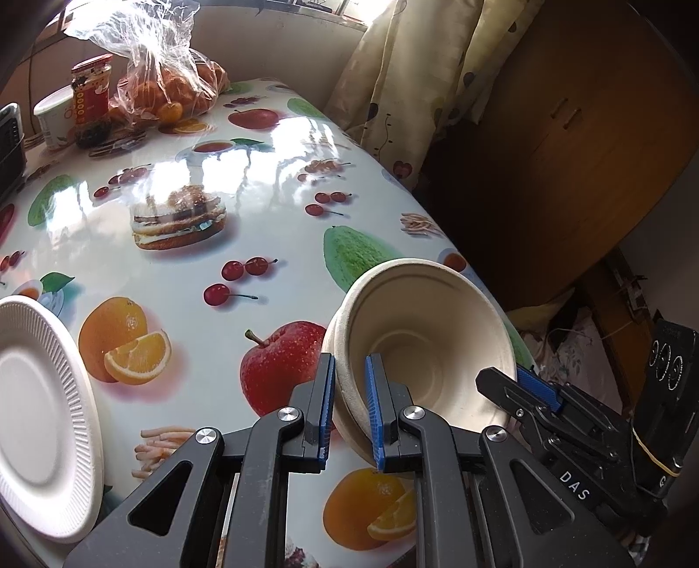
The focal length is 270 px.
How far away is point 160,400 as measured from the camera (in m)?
0.133

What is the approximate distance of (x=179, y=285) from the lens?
0.584 ft

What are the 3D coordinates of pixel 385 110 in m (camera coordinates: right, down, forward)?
(0.078, -0.380, 0.462)

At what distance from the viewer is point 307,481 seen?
0.142 meters

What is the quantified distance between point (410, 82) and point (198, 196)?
1.532 ft

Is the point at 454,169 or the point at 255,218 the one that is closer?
the point at 255,218

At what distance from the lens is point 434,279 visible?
0.176m

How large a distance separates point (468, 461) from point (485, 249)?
959mm

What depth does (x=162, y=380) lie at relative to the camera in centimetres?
14.0

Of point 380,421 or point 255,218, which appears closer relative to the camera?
point 380,421

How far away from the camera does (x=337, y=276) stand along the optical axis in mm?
240

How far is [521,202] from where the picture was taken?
28.47 inches

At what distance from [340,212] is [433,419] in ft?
0.823

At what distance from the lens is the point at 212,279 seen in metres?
0.192

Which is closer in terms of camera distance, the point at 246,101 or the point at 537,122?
the point at 246,101

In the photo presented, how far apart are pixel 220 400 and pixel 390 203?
0.288 meters

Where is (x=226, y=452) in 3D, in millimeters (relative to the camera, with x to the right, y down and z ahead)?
(-37, 48, 65)

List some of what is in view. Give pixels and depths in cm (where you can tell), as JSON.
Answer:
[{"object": "red-lidded jar", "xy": [92, 96]}, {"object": "white paper plate", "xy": [39, 415]}, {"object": "table", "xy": [184, 271], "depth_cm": 18.6}]
